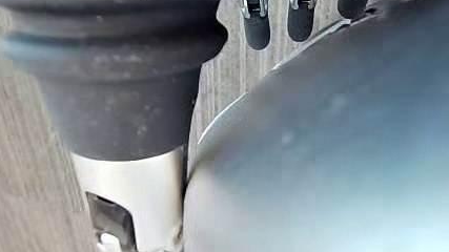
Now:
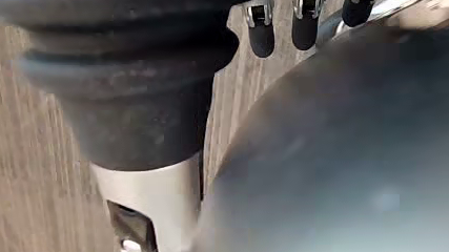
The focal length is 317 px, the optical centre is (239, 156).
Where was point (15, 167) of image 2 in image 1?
[37, 191]
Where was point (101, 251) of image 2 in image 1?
out of view
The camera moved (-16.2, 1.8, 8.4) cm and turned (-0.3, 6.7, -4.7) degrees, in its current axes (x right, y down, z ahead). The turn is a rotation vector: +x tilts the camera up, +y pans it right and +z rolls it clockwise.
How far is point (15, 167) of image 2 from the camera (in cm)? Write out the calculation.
In image 1: (37, 191)
Lens distortion: small
Without the rotation = (37, 191) rotated by (0.3, -6.7, 4.7) degrees = (-22, 173)
Disparity in x = -22 - 15 = -37 px
Pixels from centre = -22 - 239 = -261 px
Depth = (focal length * move right - pixels from centre * move ahead) / disparity = (317 * (-16.2) - (-261) * 8.4) / (-37) = (-5135.4 - (-2192.4)) / (-37) = -2943 / (-37) = 79.5 cm
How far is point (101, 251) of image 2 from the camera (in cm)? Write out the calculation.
In image 1: out of view, so can't triangulate
Depth by eye: about 86.0 cm
